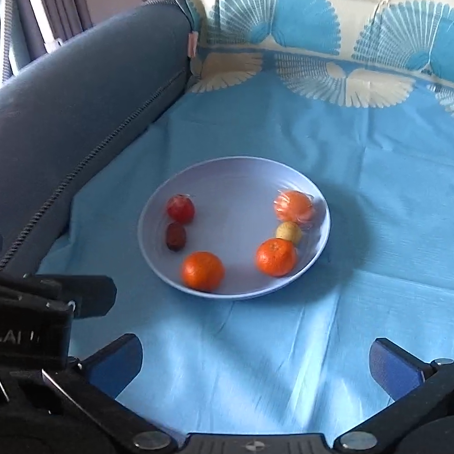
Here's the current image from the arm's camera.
Distance from the plate @ [234, 191] to the tiny red fruit @ [174, 231], in cm?
9.1

Tell me the width of the plate in the real world. Measure in cm.
19.7

Estimate how far from the lens the plate is. Measure in cm.
40.6

